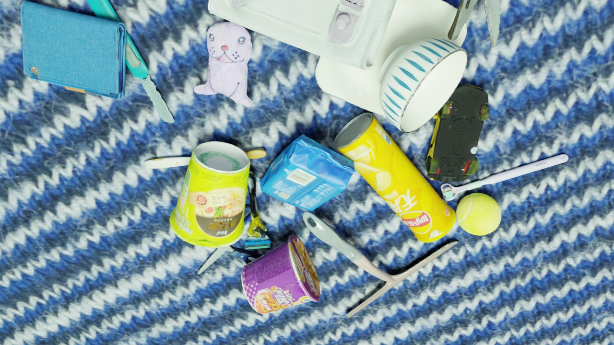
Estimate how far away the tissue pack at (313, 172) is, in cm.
63.5
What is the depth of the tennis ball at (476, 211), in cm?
67.9
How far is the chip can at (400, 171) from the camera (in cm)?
64.9
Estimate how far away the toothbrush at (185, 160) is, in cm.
66.6
